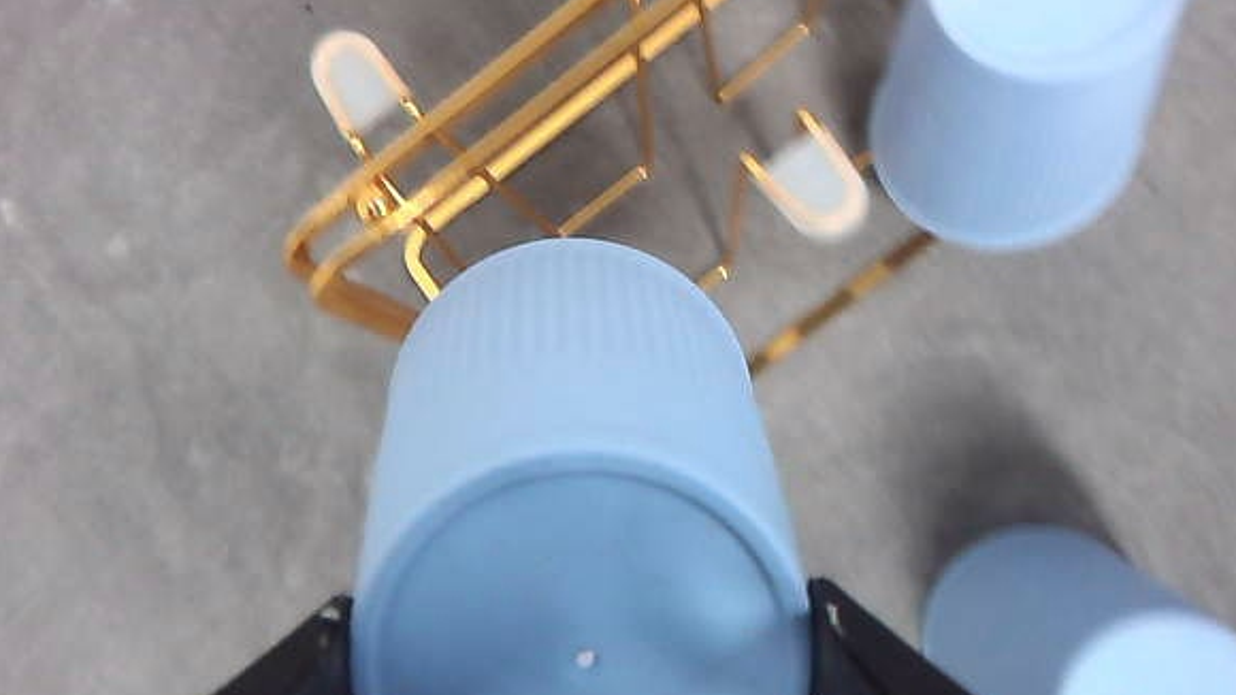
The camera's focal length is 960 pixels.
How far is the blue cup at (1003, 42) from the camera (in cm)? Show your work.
True span ≈ 6.7 cm
Opposite edges: (905, 13), (1158, 90)
Span in pixels = sqrt((1158 - 905)^2 + (90 - 13)^2) = 264 px
Distance = focal length * true span / span in pixels = 960 * 6.7 / 264 = 24.4 cm
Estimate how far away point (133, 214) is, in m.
0.421
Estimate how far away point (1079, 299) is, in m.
0.360
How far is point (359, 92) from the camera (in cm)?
24.9
